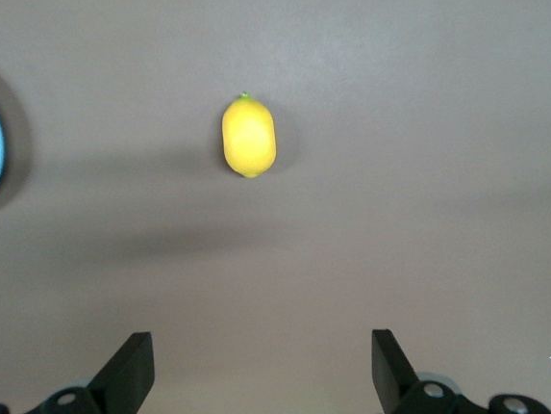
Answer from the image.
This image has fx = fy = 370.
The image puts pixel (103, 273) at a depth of 47.7 centimeters.
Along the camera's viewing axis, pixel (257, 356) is 52.8 centimeters out.
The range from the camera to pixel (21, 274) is 46.9 centimeters.
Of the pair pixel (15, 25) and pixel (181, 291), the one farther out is pixel (181, 291).
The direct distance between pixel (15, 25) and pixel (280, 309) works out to 45.0 centimeters.
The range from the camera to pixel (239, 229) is 47.6 centimeters.
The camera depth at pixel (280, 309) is 51.1 centimeters.
